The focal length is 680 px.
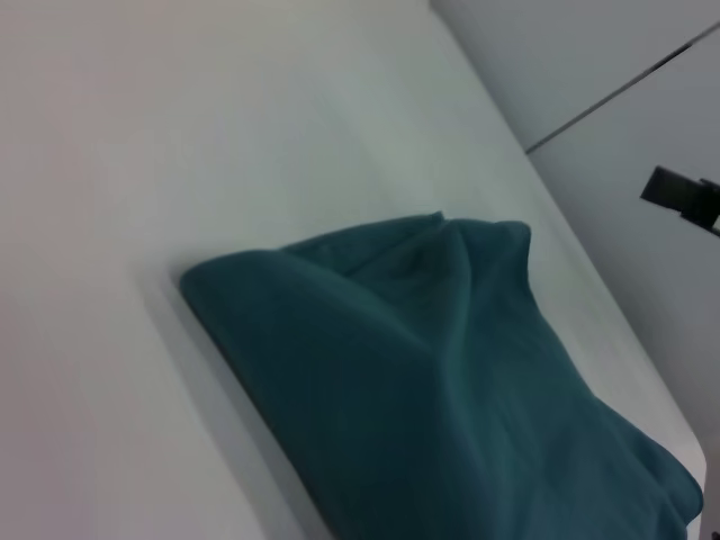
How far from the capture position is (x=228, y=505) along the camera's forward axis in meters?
0.209

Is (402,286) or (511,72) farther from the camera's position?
(511,72)

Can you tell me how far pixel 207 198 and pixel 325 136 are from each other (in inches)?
5.47

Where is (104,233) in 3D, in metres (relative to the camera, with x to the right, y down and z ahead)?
(-0.082, -0.014, 0.227)

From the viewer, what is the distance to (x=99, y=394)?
19.4cm

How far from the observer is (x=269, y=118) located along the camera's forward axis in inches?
14.16

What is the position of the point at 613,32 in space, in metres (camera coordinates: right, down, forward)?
(0.288, -0.269, 0.763)

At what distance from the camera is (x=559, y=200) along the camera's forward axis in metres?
0.812

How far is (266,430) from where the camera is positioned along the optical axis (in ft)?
0.774

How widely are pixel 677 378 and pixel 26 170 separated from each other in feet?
2.450

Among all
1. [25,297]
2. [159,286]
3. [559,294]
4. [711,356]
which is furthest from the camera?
[711,356]

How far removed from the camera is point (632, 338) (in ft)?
2.410

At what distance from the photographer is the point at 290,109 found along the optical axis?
1.264 ft

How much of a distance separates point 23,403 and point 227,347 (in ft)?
0.251

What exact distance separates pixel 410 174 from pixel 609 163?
39.8 centimetres

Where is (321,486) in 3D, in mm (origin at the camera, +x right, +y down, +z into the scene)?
(-11, 74, 241)

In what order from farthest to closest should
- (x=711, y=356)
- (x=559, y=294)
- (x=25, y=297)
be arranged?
(x=711, y=356)
(x=559, y=294)
(x=25, y=297)

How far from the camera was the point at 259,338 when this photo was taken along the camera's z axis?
0.246 m

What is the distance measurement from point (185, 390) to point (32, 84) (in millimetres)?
120

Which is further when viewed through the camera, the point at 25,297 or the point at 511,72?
the point at 511,72

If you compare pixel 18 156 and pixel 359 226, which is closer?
pixel 18 156

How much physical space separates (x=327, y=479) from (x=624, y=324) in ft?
1.915

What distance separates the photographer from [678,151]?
748 mm
